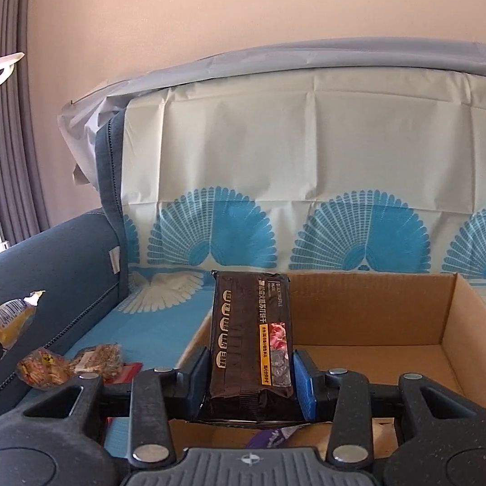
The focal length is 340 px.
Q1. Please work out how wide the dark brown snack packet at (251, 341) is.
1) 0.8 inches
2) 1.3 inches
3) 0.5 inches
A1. 2

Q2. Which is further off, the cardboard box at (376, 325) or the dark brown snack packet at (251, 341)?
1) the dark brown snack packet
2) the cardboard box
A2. 2

